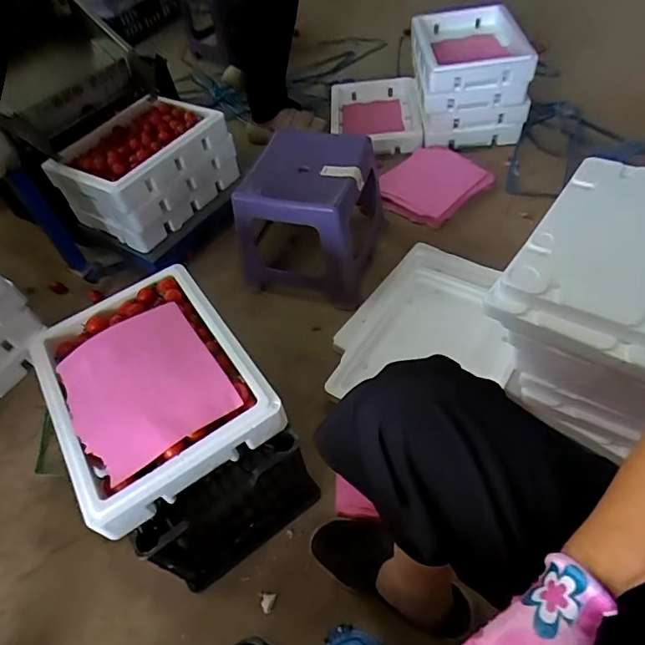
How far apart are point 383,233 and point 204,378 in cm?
71.4

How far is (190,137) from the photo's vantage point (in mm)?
1129

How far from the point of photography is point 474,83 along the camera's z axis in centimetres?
122.4

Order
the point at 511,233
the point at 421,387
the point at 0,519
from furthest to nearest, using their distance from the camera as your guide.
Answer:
the point at 511,233
the point at 0,519
the point at 421,387

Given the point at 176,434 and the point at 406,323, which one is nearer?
the point at 176,434

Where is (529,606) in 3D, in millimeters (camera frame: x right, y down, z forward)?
(138, 189, 317)

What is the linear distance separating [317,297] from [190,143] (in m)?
0.481

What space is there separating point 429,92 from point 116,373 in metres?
1.171

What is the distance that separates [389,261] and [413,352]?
0.330m

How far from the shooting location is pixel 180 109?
1.238m

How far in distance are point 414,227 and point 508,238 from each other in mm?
228

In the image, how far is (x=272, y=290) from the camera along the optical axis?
110.6 cm

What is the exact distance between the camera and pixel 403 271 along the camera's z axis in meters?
1.030

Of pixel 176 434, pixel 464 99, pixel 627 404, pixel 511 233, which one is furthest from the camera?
pixel 464 99

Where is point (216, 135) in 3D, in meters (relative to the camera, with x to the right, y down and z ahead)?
(-0.265, -0.468, 1.194)

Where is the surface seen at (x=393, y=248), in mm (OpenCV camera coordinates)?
(178, -186, 1202)

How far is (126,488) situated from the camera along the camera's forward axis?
22.56 inches

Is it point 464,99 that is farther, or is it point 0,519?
point 464,99

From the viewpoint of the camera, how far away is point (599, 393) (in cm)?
70.5

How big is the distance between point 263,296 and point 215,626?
645 mm

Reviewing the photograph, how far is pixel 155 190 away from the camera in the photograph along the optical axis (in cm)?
110.1

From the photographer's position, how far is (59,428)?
2.069 ft

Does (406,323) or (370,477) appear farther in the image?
(406,323)
